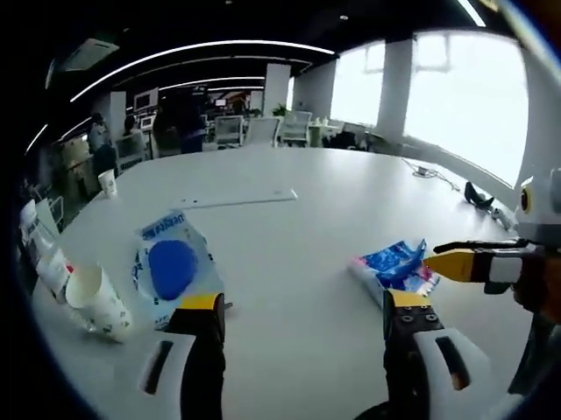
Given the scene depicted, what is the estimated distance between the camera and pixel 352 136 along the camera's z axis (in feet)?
7.598

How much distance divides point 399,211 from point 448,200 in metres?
0.352

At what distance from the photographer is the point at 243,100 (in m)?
4.627

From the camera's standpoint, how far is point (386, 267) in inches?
9.89

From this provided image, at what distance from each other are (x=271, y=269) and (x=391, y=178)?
2.027ft

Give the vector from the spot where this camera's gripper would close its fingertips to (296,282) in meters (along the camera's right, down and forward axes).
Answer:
(0.001, 0.035, 0.104)

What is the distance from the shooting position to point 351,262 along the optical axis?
253 millimetres

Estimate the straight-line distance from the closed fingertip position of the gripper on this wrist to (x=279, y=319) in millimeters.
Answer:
86

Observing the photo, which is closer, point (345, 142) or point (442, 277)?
point (442, 277)

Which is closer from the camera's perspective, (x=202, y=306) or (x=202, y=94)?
(x=202, y=306)

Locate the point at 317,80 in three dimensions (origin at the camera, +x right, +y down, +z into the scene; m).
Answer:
(0.547, -3.676, 4.073)

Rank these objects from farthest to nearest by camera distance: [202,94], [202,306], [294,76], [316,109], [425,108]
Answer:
[294,76], [316,109], [202,94], [425,108], [202,306]

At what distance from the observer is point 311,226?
33.9 cm

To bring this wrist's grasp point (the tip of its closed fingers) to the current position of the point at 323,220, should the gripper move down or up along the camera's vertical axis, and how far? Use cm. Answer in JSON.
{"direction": "up", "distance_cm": 4.1}

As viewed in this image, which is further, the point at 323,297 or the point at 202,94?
the point at 202,94

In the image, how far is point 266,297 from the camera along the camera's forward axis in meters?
0.203

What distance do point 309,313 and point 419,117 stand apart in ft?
8.869

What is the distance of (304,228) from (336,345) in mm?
209

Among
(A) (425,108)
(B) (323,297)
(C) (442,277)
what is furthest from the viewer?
(A) (425,108)

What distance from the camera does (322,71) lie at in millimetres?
3801

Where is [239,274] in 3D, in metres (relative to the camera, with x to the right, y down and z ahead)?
(-0.077, 0.078, 0.229)

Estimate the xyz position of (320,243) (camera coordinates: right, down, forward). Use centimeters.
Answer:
(3.7, 4.6, 29.7)

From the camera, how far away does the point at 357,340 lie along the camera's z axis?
15.8 cm

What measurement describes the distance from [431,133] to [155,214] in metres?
2.647

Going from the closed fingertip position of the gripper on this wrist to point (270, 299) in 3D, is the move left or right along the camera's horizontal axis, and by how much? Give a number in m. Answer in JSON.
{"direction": "left", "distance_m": 0.030}

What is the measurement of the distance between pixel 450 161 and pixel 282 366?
2.332 meters

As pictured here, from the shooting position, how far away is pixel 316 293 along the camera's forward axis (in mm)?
215
